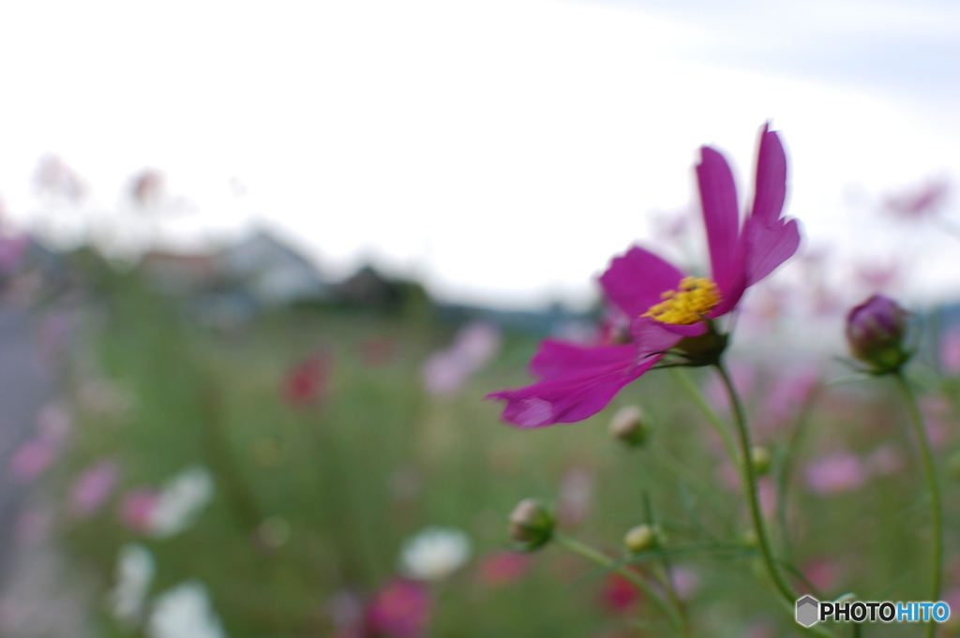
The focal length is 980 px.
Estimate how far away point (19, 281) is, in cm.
68.1
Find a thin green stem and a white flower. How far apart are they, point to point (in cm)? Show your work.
Thin green stem: pixel (753, 490), depth ≈ 18.6 cm
White flower: pixel (131, 583), depth ≈ 66.6 cm
Offset in the image plane ≈ 32.2 cm
Depth offset = 66.6 - 18.6 = 48.0 cm
Distance = √(offset in the image plane² + depth offset²) = √(32.2² + 48.0²) = 57.8 cm
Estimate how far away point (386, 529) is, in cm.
76.6
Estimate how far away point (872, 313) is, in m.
0.23
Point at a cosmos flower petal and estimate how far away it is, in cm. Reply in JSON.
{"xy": [570, 393], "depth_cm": 20.5}
